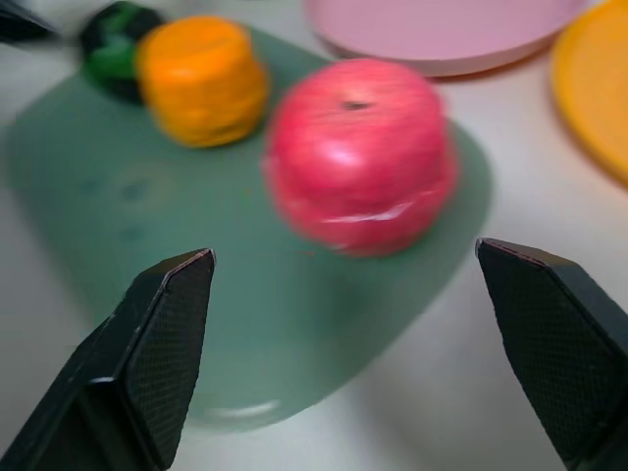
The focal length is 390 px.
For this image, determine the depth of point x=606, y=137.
Estimated at 0.187 metres.
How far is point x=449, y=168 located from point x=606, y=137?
approx 0.106 metres
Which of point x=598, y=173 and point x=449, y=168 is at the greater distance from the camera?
point x=598, y=173
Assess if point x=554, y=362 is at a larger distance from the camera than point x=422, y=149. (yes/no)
No.
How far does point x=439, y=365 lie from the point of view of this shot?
Point x=439, y=365 sits about 0.148 metres away.
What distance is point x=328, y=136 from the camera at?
Depth: 0.131 metres.
